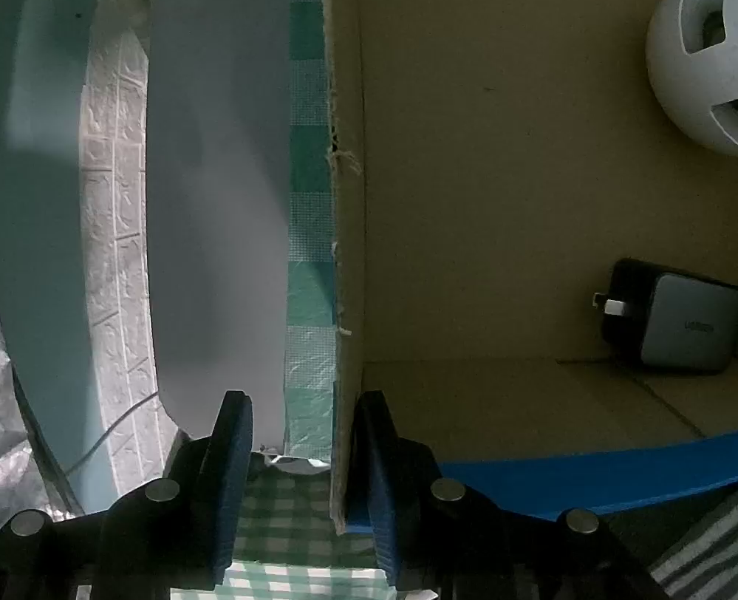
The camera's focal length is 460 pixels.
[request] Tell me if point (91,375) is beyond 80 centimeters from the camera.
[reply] no
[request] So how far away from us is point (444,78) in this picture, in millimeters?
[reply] 173 millimeters
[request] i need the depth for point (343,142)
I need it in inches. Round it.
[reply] 3 inches
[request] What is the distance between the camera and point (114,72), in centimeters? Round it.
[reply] 46 centimeters
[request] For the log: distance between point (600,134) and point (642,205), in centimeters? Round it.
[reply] 4 centimeters
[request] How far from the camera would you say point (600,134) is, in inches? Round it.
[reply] 7 inches
